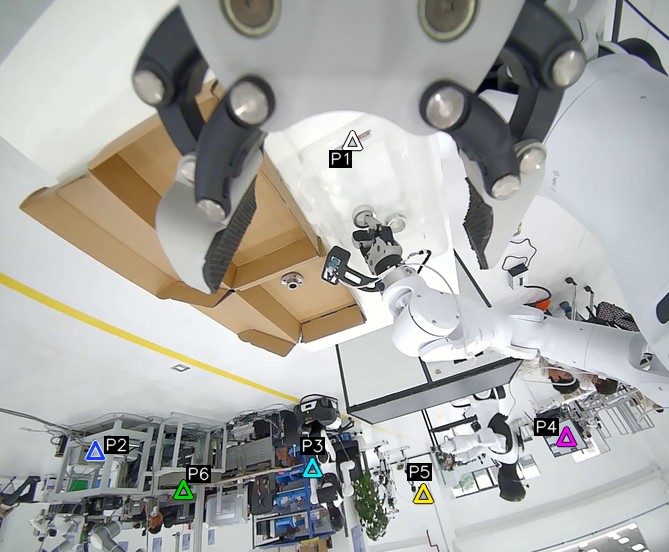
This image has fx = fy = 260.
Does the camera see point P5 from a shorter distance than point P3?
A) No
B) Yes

A)

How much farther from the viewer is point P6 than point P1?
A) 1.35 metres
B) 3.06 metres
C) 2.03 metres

B)

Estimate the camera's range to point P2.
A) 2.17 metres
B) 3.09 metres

B)

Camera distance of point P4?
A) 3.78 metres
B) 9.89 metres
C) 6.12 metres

A)

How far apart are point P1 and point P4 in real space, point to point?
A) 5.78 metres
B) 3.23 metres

A)

